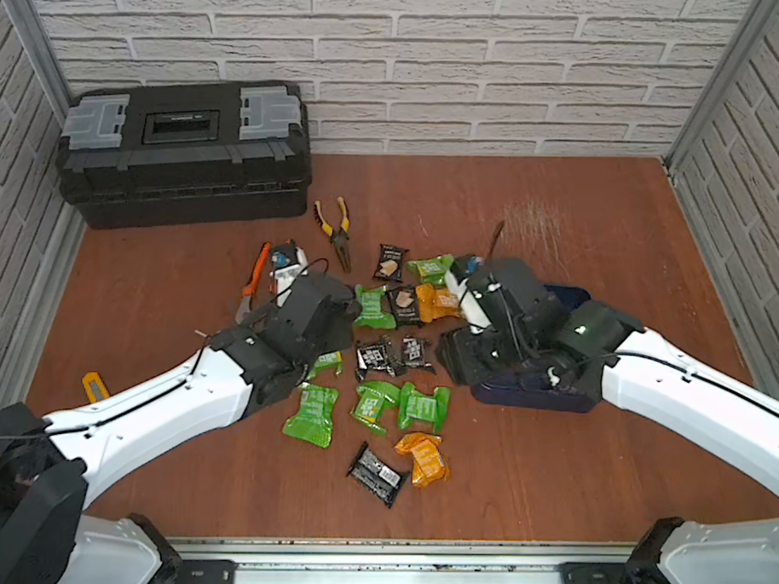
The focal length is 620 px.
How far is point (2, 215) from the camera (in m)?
0.974
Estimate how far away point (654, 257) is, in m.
1.087
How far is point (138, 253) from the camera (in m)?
1.072
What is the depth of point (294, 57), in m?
1.101
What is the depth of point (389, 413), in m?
0.901
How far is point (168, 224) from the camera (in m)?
1.129
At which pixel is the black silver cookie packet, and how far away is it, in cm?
(367, 359), 93.6 cm
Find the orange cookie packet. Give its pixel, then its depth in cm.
(426, 452), 85.5 cm
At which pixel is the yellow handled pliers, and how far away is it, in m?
(346, 220), 1.116 m
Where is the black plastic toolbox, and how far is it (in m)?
(167, 153), 0.994 m
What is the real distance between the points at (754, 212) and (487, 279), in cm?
67.3
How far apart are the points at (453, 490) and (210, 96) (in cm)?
73.8
